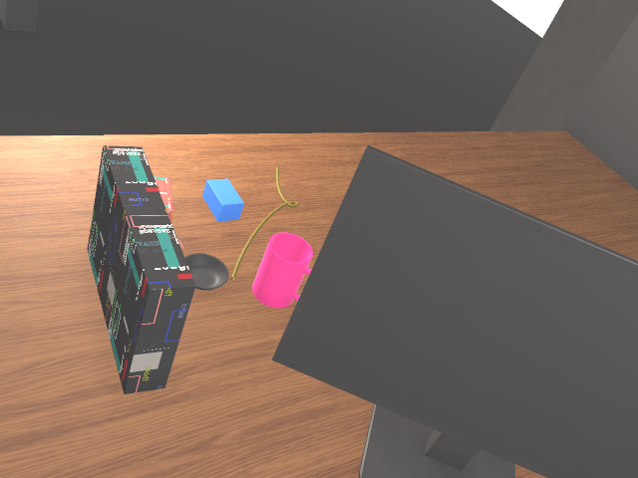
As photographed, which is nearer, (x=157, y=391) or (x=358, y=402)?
(x=157, y=391)

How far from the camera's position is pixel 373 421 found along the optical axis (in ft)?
2.992

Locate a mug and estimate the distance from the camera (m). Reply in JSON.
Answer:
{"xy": [281, 273], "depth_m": 0.985}

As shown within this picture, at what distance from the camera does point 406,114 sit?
3.581m

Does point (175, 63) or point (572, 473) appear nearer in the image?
point (572, 473)

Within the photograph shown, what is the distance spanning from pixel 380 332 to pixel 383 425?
202mm

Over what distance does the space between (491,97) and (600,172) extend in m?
2.463

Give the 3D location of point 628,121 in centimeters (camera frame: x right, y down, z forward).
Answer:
(87.7, -33.2, 185.9)

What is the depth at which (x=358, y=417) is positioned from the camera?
3.024 feet

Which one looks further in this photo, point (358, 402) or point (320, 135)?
point (320, 135)

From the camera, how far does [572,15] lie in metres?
2.937

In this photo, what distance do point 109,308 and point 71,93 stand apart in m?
2.052

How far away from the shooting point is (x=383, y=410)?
93.3 centimetres

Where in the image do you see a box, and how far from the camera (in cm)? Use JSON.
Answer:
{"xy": [138, 270], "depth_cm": 74.9}

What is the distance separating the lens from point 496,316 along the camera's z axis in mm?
726

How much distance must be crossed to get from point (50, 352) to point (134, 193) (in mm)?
231

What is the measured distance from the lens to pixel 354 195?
2.237ft

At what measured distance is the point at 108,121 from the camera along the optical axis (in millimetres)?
2604

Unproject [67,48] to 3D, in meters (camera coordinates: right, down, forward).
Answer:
(-1.123, -0.852, 2.927)
